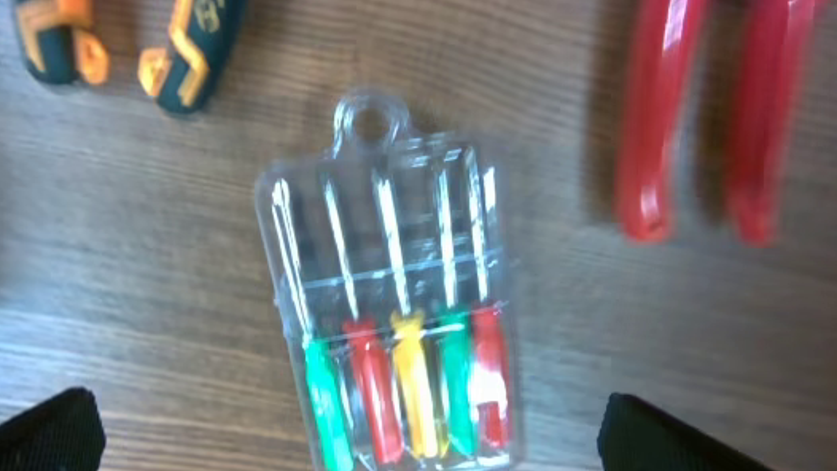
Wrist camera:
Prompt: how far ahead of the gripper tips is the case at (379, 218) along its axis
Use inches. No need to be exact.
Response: 3 in

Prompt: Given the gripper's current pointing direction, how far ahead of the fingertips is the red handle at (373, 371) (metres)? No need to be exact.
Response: 0.07 m

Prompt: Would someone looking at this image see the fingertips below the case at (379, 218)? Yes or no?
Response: yes

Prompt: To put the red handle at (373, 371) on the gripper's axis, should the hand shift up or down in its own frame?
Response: down

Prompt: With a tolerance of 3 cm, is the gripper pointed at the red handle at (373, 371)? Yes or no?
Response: no

